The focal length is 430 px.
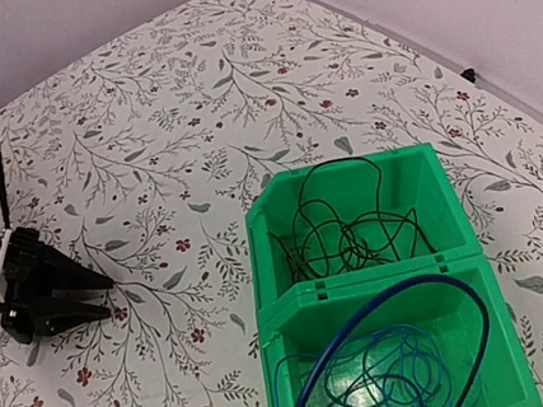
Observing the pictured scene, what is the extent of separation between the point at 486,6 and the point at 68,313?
59.7 cm

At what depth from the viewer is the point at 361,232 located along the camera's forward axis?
0.409 meters

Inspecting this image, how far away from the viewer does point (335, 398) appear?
1.034ft

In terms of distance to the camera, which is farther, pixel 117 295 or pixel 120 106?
pixel 120 106

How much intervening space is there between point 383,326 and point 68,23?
32.71 inches

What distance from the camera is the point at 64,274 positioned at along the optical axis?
1.306ft

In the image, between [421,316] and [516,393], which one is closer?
[516,393]

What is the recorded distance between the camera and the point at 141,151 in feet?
1.815

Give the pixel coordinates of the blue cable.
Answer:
[430, 280]

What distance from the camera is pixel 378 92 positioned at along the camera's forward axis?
0.544 m

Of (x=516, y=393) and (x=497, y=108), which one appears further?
(x=497, y=108)

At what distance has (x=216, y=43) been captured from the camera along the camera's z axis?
2.296 ft

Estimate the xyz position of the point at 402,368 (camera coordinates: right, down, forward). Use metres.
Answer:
(0.104, 0.132, 0.319)

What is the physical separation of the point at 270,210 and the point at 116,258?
0.184m

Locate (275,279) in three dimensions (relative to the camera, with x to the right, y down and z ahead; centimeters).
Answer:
(0.3, 6.2, 35.2)

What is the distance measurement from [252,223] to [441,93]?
1.030 ft

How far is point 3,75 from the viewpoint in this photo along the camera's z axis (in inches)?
29.95

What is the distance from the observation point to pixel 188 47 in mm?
710
